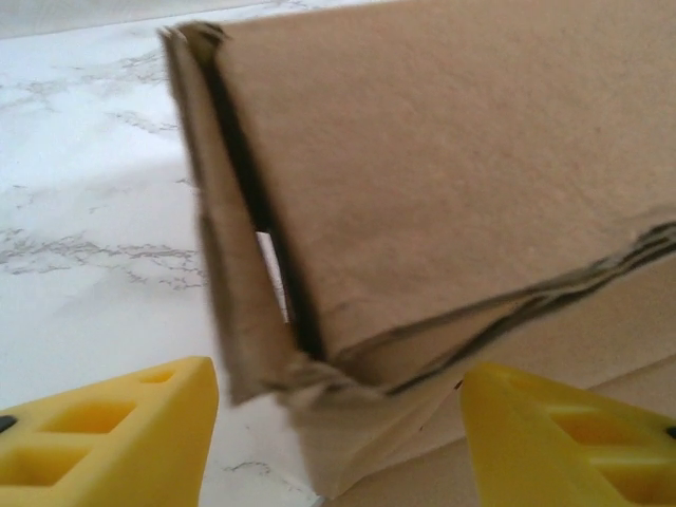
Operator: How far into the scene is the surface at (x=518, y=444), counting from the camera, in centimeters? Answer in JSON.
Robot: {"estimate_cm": 6.7}
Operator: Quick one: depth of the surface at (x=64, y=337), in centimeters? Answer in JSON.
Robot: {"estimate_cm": 19.4}
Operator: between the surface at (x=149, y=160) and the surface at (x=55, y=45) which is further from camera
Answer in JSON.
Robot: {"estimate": "surface at (x=55, y=45)"}
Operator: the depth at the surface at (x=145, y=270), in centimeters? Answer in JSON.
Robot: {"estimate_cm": 21.4}
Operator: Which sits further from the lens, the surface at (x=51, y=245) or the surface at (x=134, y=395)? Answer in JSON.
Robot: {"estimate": "surface at (x=51, y=245)"}
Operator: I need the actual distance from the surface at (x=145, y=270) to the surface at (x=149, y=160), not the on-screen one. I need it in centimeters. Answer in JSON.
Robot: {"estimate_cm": 8.0}
